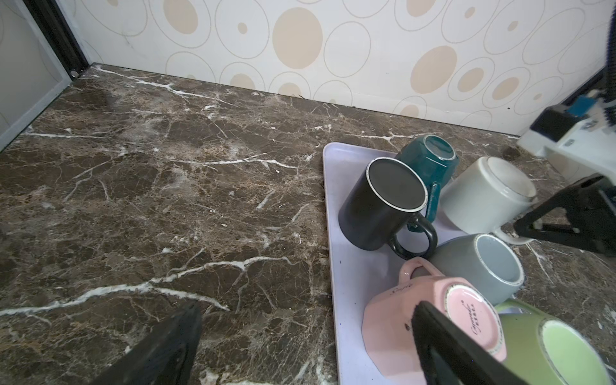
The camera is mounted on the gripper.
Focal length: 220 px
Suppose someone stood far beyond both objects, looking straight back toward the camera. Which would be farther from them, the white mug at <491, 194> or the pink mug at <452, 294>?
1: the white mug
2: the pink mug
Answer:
2
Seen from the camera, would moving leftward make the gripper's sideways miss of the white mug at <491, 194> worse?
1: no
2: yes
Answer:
2
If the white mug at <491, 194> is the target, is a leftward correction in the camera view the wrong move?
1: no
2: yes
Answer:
2
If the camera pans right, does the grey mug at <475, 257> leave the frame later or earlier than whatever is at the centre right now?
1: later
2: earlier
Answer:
1
